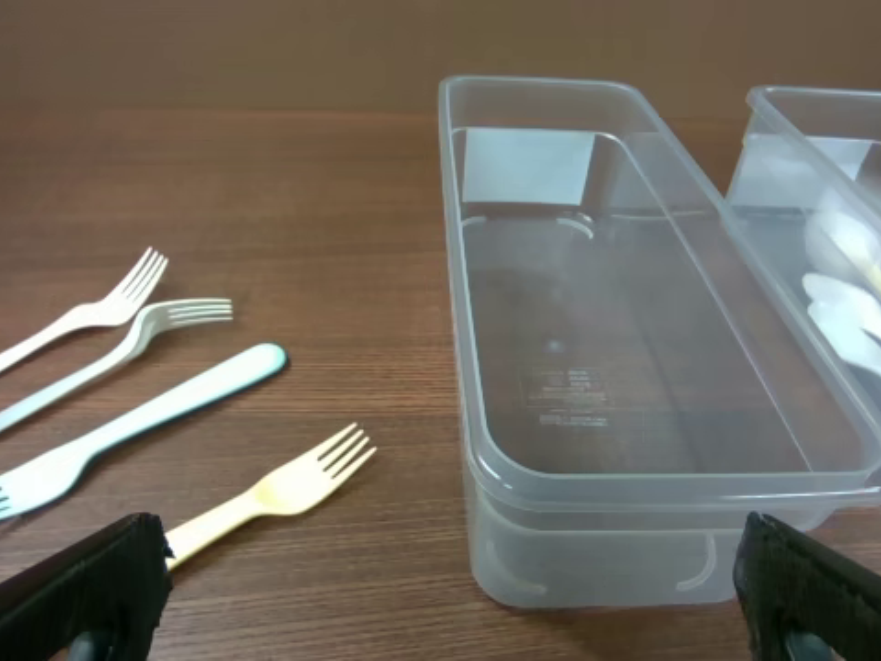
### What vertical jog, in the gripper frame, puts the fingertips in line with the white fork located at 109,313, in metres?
Move 0.067 m down.

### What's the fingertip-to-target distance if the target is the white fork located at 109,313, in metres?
Estimated at 0.317 m.

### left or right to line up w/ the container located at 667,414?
Easy: right.

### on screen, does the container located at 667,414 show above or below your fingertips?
The container located at 667,414 appears above the fingertips in the photo.

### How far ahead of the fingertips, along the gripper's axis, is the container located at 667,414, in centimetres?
Still 19.1 cm.

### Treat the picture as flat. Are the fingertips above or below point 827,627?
In the picture, the fingertips are above point 827,627.

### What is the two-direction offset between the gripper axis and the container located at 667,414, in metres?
Move the gripper 0.111 m right and 0.103 m down.

